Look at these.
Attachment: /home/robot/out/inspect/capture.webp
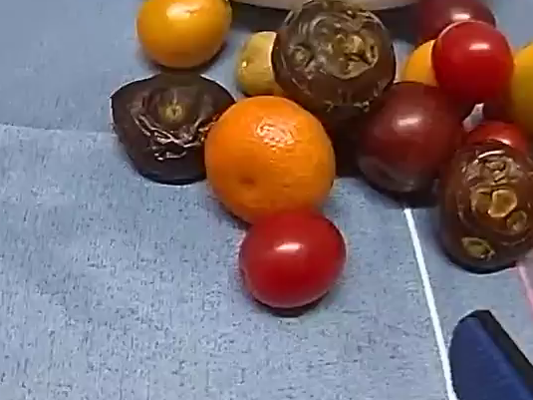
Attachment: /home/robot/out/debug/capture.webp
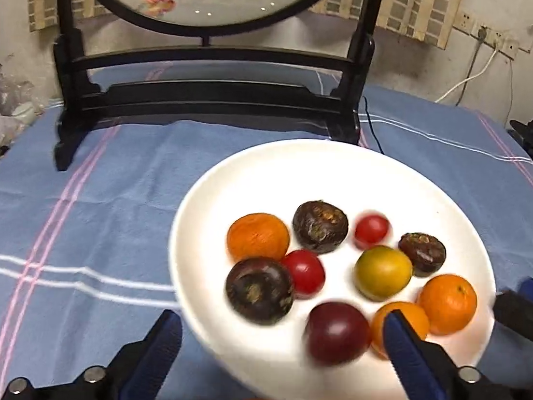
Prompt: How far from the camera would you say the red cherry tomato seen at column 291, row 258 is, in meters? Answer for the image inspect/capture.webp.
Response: roughly 0.175 m

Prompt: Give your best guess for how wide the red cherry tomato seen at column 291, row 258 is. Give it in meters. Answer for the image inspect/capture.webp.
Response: roughly 0.033 m

